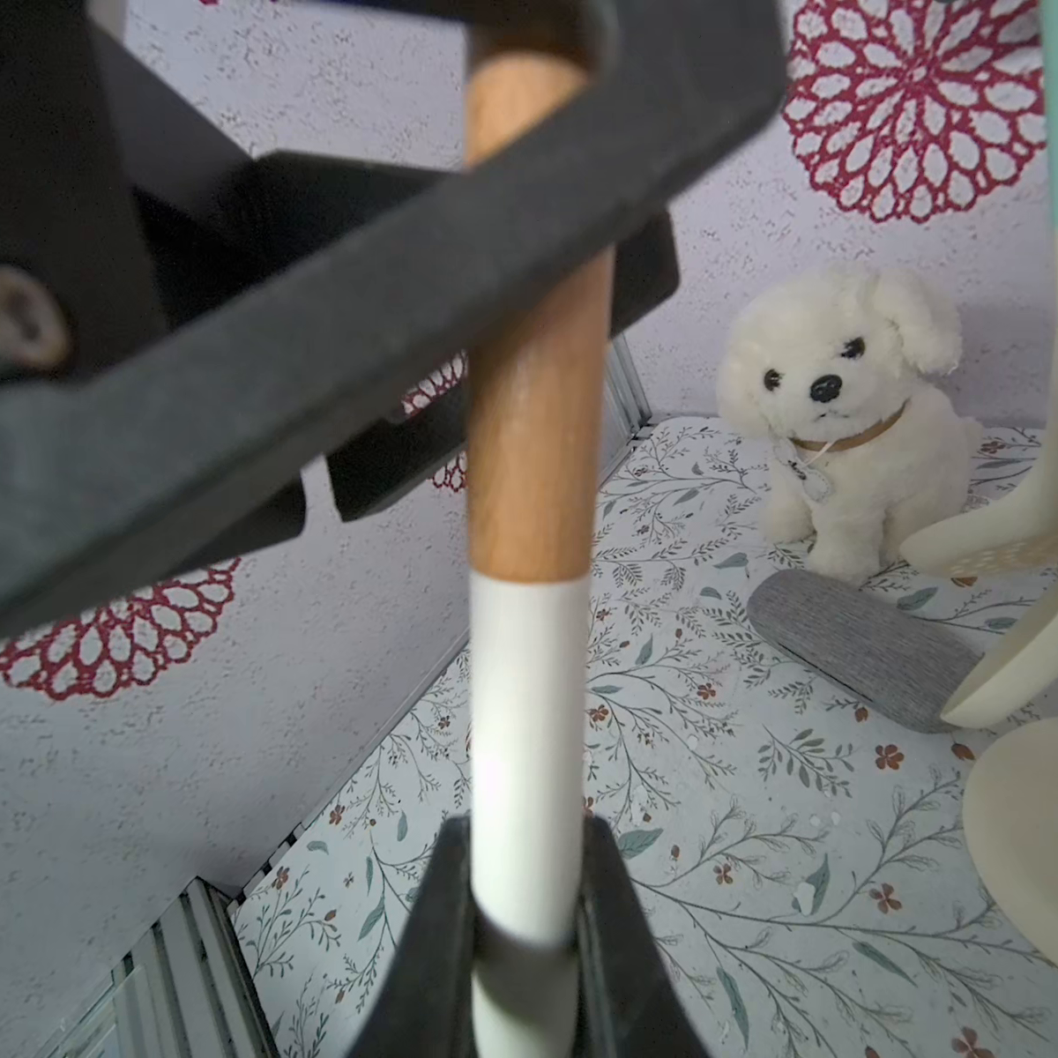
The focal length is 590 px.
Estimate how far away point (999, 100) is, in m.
0.43
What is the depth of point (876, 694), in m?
0.39
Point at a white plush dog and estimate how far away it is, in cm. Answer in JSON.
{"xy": [840, 339], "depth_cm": 38.8}
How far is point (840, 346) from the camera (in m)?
0.39
